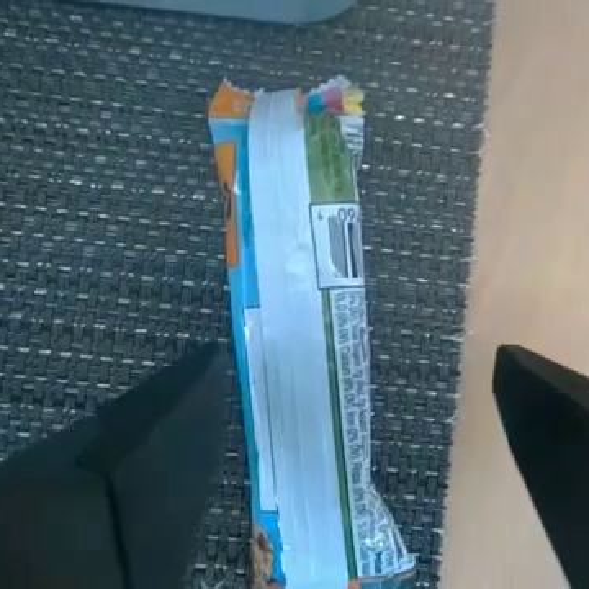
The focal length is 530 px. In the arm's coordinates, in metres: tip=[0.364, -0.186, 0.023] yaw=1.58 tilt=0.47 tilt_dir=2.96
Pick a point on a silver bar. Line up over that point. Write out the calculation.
Silver bar: at (298, 329)
Spot straight below the gripper: (355, 380)
Error right in the picture ≈ -0.013 m
Error up in the picture ≈ 0.011 m
Picture right, in the arm's axes = (cos(yaw), sin(yaw)) = (cos(1.58), sin(1.58)) = (-0.009, 1.000)
Picture up, in the arm's axes = (-sin(yaw), cos(yaw)) = (-1.000, -0.009)
Move = error right × picture right + error up × picture up = -0.013 × (-0.009, 1.000) + 0.011 × (-1.000, -0.009) = (-0.011, -0.013) m
Target = tip + move = (0.364, -0.186) + (-0.011, -0.013) = (0.353, -0.199) m
Length of the move = √((-0.011)² + (-0.013)²) = 0.017 m
Lined up to begin with (within 0.02 m)? 0.017 < 0.02, so yes
